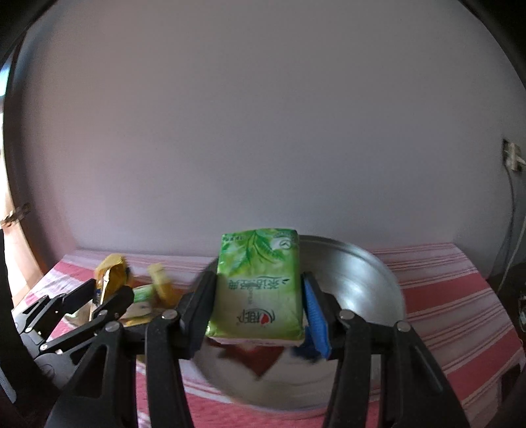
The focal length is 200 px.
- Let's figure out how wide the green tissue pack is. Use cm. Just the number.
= 4.5
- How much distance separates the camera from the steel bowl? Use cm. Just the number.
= 23.4
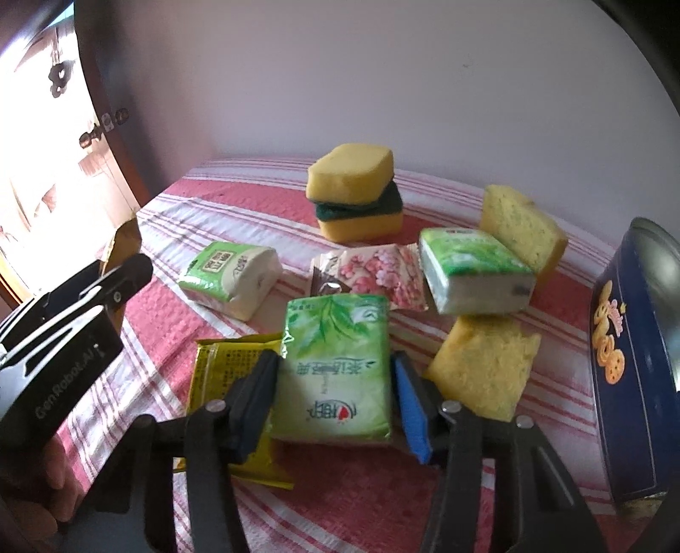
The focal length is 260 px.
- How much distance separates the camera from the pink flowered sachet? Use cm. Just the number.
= 14.0
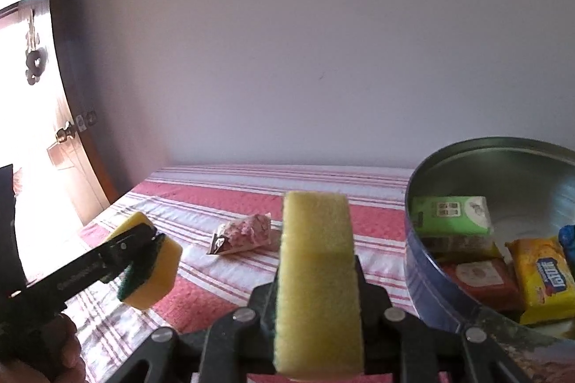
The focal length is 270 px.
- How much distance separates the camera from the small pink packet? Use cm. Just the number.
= 24.3
